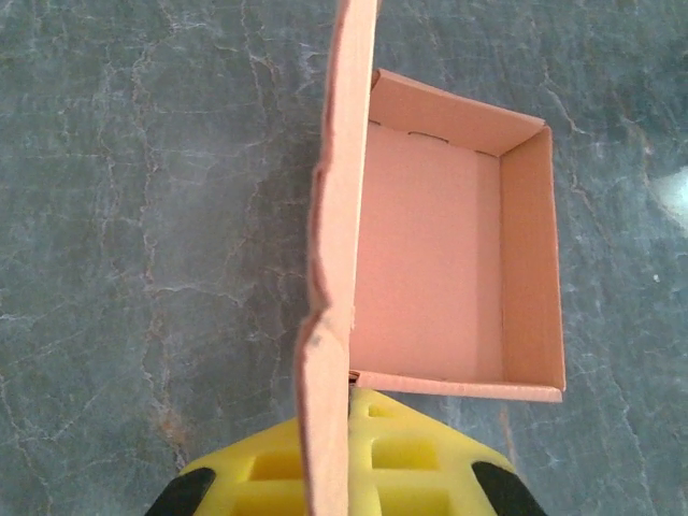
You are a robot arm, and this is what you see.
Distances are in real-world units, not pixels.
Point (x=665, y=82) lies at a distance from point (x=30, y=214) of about 0.441 m.
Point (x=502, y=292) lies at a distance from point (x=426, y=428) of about 0.181 m.
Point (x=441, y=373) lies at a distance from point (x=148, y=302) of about 0.147 m.
